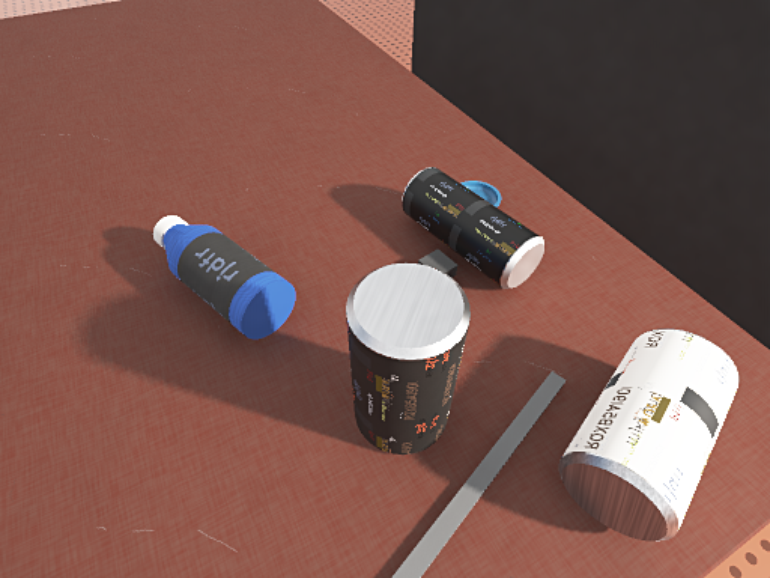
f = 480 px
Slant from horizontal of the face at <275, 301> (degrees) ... 90 degrees
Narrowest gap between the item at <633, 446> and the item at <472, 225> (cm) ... 10.1cm
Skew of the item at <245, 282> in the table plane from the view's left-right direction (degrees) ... 41 degrees
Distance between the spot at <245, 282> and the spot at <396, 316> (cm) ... 15.6cm
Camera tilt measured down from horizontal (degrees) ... 48 degrees
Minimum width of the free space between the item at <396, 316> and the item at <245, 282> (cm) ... 9.0cm
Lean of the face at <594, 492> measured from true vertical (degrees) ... 0 degrees
